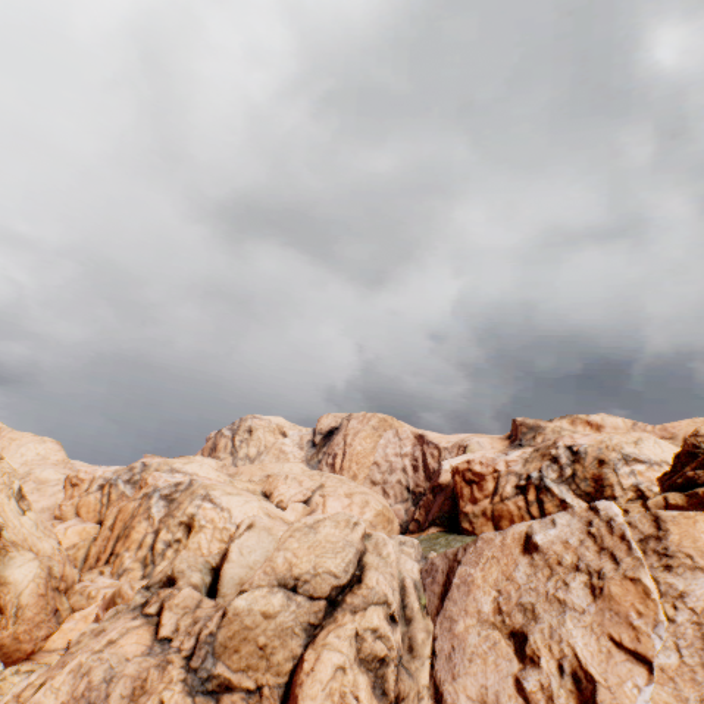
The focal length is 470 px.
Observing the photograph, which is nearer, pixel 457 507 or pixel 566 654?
pixel 566 654

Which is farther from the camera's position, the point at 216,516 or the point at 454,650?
the point at 216,516

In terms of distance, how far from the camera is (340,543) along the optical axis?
37.5 ft

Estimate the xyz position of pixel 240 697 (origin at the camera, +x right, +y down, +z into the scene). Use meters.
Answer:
(-2.46, 7.76, 10.06)

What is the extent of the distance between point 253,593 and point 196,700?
92.9 inches

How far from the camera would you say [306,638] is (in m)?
10.3

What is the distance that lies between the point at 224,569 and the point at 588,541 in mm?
10165

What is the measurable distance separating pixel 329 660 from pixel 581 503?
57939 mm

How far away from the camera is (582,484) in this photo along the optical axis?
58341mm

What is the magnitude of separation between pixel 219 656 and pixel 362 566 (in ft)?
12.5

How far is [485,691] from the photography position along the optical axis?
950 cm

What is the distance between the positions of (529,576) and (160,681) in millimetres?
8870

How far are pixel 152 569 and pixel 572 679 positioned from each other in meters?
52.6

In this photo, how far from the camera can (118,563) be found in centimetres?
5237

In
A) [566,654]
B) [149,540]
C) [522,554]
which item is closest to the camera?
[566,654]

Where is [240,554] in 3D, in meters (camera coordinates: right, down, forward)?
(-3.31, 6.22, 13.98)

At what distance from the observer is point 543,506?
192 feet

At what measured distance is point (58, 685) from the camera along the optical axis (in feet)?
33.2

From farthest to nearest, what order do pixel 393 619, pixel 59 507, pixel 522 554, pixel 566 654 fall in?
pixel 59 507
pixel 522 554
pixel 393 619
pixel 566 654

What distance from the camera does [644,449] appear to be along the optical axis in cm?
5751

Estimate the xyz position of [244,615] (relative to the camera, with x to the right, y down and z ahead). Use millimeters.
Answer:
(-2476, 6234, 10728)

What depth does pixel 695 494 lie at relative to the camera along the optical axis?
14069 mm

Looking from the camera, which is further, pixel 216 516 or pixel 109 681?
pixel 216 516
